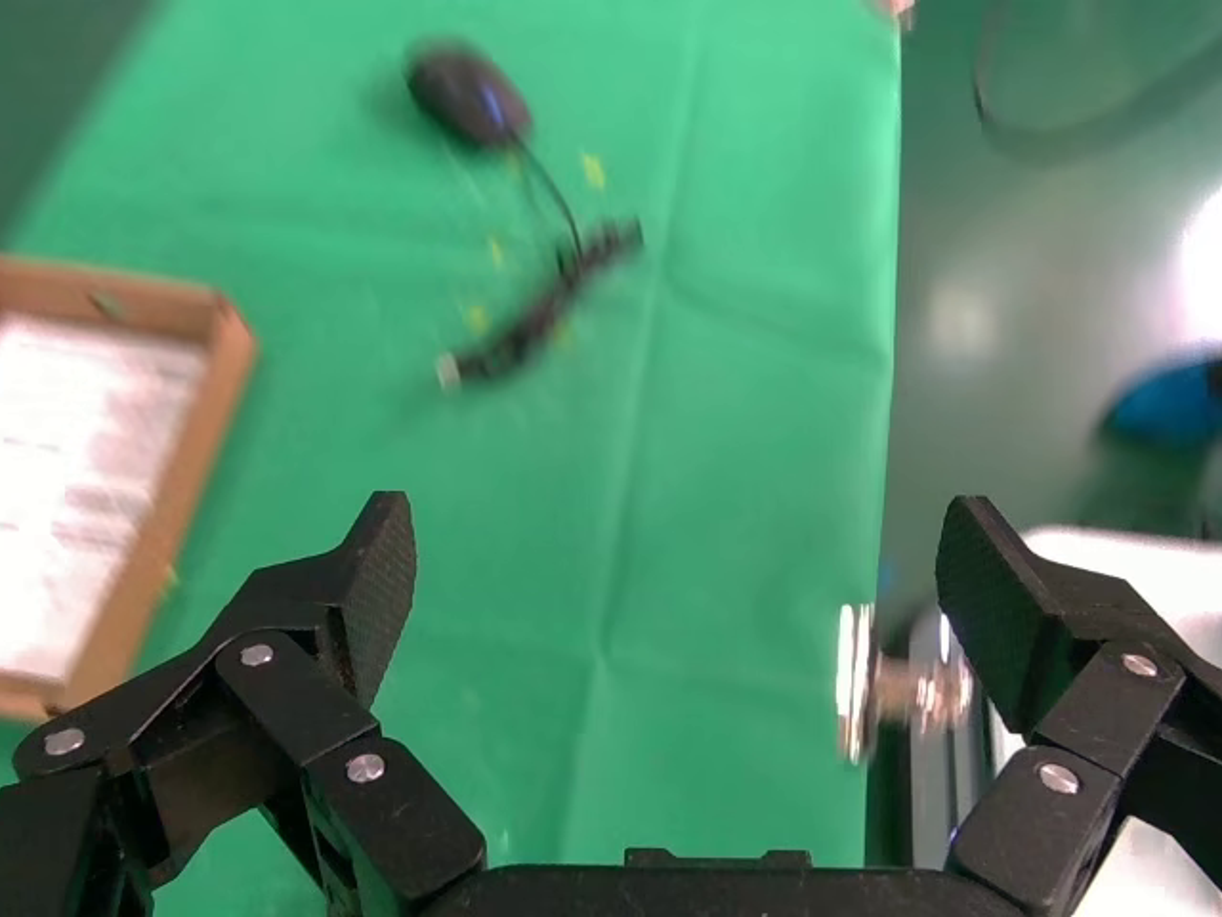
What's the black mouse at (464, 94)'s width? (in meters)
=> around 0.058 meters
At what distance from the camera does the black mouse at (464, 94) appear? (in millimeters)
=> around 587 millimeters
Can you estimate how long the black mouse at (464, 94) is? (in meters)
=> around 0.097 meters
